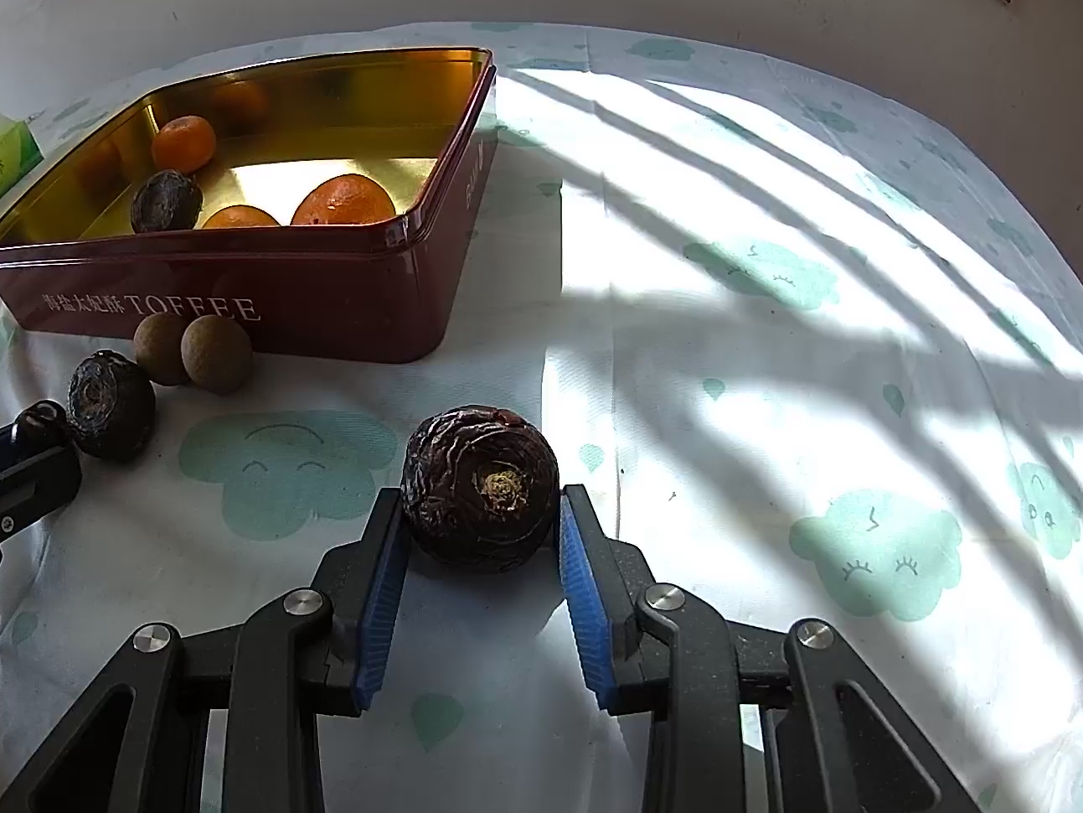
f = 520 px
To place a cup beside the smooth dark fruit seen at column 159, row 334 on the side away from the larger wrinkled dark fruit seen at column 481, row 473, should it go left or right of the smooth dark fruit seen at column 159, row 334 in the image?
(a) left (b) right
(a) left
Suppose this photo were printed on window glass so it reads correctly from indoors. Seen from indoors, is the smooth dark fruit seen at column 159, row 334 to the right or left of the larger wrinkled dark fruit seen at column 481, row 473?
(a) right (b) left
(b) left
